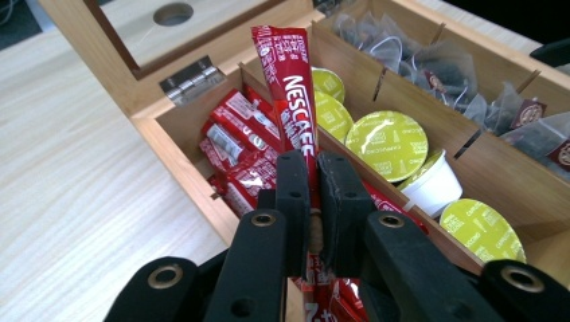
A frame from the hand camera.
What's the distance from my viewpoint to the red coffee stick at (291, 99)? The picture puts the red coffee stick at (291, 99) at a depth of 4.4 inches.
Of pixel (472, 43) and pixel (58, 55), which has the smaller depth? Comparing pixel (472, 43) with pixel (58, 55), the nearer to the camera is pixel (472, 43).
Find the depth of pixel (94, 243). The range from the camera to pixel (94, 243) is 8.5 inches.
